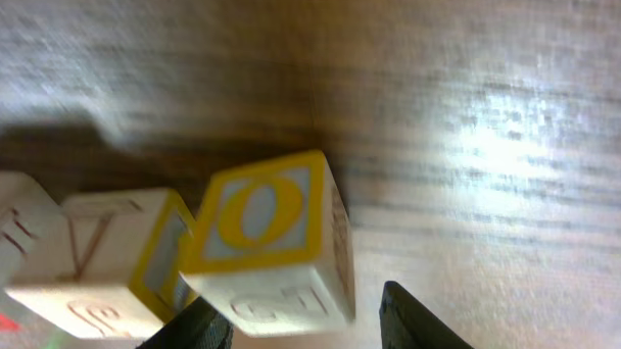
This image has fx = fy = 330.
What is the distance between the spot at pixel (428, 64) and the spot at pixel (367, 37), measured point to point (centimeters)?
approx 1.4 centimeters
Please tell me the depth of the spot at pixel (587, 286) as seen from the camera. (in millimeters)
It's 121 millimeters away.
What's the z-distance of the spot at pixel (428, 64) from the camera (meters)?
0.065 meters from the camera.
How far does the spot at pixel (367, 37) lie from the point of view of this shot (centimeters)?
Around 6.2 centimeters.
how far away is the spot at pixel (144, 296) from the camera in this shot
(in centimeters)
That's 7.3 centimeters.
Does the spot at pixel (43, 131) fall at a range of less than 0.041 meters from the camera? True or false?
false
